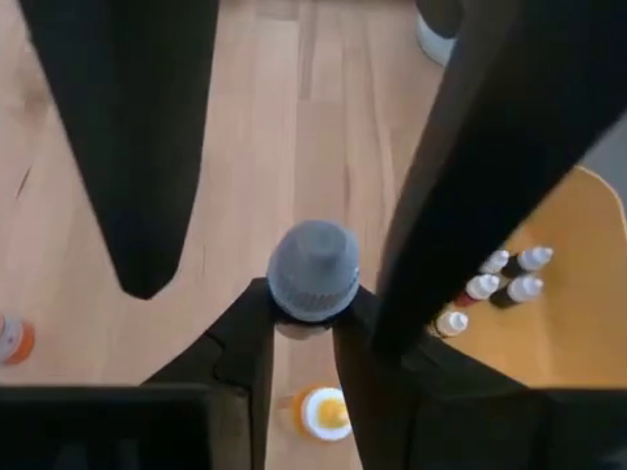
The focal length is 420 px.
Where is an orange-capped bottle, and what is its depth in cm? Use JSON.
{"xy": [323, 411], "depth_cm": 22.5}
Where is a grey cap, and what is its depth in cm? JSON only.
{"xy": [314, 272], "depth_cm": 7.6}
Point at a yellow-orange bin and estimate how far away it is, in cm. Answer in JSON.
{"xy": [581, 261], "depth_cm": 32.9}
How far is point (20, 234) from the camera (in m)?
0.350
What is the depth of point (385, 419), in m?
0.067
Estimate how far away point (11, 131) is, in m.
0.386
